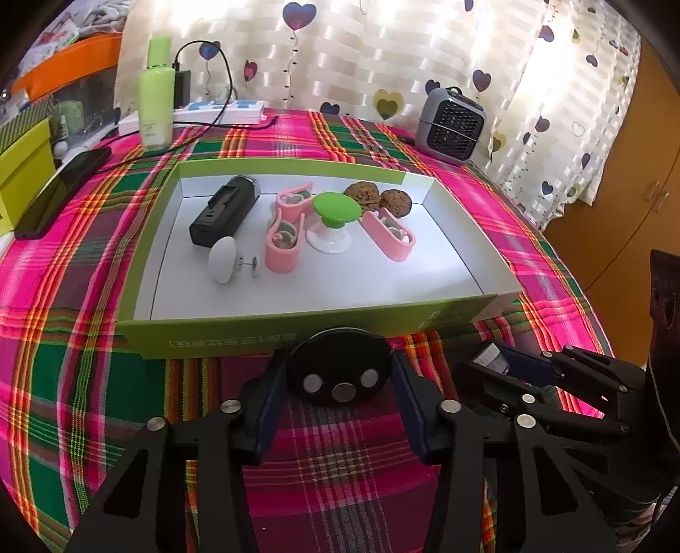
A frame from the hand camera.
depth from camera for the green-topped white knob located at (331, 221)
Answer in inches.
6.5
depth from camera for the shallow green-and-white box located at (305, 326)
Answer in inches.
4.3
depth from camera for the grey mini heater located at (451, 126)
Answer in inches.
13.8
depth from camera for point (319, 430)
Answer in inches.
4.3
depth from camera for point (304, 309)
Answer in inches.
5.8
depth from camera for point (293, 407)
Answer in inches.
4.4
